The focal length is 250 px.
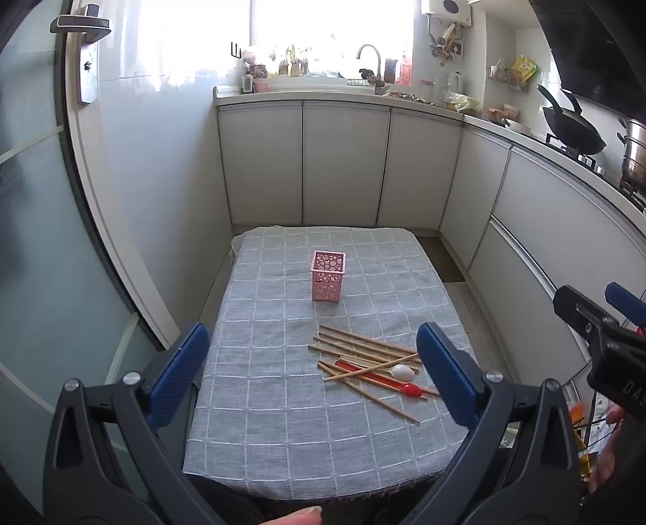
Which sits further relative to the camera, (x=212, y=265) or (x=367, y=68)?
(x=367, y=68)

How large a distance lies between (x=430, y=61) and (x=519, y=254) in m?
1.42

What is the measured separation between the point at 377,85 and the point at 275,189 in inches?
35.79

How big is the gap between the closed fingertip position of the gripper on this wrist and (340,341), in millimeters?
391

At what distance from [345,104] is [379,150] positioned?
270 mm

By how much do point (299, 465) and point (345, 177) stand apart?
3.648 feet

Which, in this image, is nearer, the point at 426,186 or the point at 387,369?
the point at 387,369

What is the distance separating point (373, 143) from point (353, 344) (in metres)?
0.91

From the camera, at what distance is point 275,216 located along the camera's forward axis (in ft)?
4.03

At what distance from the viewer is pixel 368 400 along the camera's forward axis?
38.6cm

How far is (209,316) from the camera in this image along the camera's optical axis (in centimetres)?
89.2

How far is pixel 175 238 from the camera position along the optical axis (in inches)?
27.33

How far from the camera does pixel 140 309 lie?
0.38 metres

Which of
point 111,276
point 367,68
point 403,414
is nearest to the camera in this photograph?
point 111,276

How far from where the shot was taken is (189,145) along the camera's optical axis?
0.71 metres

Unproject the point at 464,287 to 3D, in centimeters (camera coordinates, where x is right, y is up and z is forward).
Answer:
(74.6, -15.5, 104.6)

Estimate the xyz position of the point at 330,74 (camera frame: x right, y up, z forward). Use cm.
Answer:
(11.3, 115.4, 128.3)

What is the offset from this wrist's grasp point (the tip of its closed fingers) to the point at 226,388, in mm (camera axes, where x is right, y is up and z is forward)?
(-157, -208, 257)

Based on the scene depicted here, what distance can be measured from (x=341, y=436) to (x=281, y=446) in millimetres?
100

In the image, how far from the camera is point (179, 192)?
0.69 meters

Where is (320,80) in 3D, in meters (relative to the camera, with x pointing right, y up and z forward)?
(0.049, 1.072, 1.252)

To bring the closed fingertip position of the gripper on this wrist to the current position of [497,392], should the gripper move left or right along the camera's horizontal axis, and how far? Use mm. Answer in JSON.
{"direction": "right", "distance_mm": 59}

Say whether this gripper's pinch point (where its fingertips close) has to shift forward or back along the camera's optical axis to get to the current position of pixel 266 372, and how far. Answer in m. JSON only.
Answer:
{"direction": "forward", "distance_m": 0.296}

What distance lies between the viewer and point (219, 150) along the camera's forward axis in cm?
98.2

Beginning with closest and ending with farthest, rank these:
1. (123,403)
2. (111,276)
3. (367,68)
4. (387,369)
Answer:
(123,403) → (111,276) → (387,369) → (367,68)

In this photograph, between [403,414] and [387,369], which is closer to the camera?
[403,414]

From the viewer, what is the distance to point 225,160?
3.361 ft
